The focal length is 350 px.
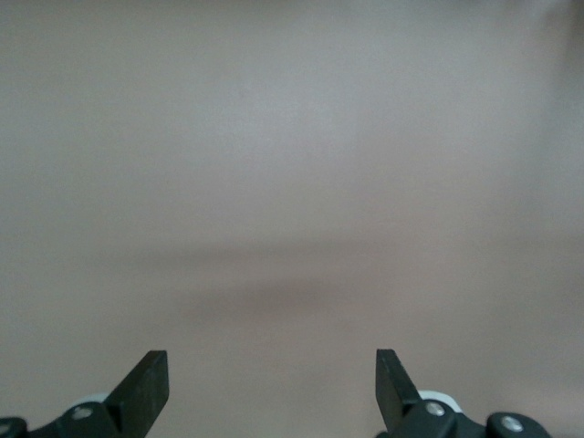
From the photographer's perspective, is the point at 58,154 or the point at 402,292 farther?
the point at 402,292

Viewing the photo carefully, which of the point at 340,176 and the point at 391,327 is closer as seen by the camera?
the point at 340,176

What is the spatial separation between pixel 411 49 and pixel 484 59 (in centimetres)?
12.4

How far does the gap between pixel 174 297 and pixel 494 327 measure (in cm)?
58.7

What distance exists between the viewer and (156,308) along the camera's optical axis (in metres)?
0.604

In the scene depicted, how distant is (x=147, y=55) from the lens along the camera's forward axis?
53.7 centimetres

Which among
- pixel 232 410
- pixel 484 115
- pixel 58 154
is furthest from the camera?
pixel 232 410

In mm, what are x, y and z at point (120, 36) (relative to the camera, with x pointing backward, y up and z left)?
(-529, 282, 263)

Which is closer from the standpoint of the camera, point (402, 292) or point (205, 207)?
point (205, 207)

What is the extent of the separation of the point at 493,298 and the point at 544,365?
0.184 m

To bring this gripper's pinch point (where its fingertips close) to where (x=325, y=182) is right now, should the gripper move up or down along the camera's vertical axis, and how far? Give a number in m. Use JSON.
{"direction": "up", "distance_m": 0.129}

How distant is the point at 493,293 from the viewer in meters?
0.649

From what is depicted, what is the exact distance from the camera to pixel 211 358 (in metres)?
0.626

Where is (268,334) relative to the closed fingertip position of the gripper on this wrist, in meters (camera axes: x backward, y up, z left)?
(-0.465, -0.136, 0.036)

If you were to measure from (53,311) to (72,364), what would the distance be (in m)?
0.100

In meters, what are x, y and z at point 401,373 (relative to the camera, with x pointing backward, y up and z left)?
(-0.128, -0.055, -0.039)

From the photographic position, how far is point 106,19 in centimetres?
52.4

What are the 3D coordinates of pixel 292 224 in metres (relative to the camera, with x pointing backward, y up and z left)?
(-0.601, -0.003, 0.004)

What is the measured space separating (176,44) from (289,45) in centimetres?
17.4

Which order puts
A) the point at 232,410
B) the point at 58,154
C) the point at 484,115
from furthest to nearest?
the point at 232,410 → the point at 484,115 → the point at 58,154

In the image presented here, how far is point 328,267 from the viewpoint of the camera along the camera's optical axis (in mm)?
618

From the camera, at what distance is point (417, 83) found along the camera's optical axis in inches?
22.69

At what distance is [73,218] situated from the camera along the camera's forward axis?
0.568 metres

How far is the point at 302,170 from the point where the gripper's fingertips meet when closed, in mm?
449

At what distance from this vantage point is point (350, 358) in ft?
2.127

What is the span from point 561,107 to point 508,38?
15.1cm

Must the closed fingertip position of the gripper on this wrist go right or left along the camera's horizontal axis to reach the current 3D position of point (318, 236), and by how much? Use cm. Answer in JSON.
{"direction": "right", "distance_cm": 5.2}
